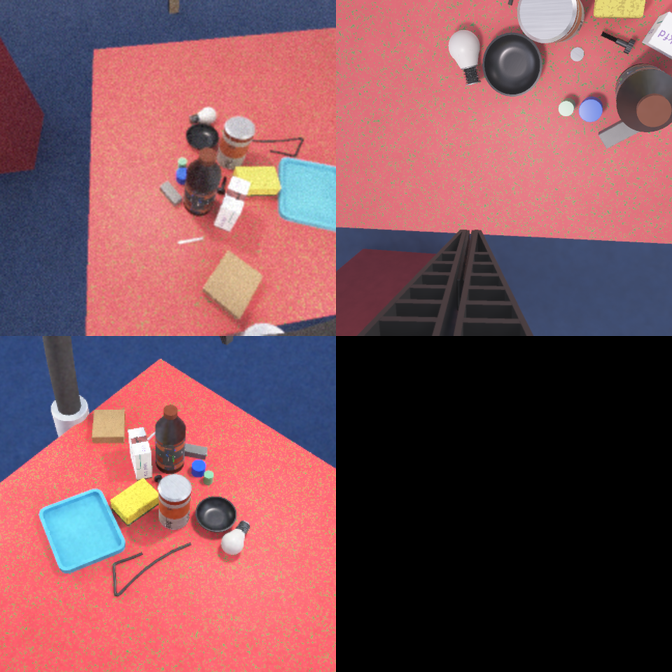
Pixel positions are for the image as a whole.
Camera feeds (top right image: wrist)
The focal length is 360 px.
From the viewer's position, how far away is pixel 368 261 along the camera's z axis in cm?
175.8

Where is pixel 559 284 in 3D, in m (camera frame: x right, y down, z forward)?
(0.253, 0.530, 1.626)

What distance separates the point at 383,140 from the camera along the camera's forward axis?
0.645 m

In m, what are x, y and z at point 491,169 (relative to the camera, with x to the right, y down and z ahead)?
(-0.021, 0.002, 0.605)

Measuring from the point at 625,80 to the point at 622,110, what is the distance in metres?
0.036

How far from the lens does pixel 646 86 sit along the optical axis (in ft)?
1.190

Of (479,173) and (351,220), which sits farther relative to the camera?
(351,220)

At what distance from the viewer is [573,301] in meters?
1.634

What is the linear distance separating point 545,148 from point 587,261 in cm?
111.4

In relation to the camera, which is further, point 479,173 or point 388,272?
point 388,272

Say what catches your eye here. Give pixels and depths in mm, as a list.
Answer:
- block [615, 134]: 511 mm
- bottle [650, 102]: 337 mm
- cylinder [567, 107]: 509 mm
- coin [577, 54]: 507 mm
- bowl [512, 64]: 534 mm
- can [550, 19]: 390 mm

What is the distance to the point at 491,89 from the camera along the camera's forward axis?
0.559 meters

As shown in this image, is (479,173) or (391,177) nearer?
(479,173)

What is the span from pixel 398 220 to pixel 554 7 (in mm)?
491

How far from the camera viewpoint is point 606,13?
0.448m

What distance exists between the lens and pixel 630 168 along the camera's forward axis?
54.1cm

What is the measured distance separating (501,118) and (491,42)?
11.7 centimetres

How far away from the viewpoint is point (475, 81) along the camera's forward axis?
1.749ft
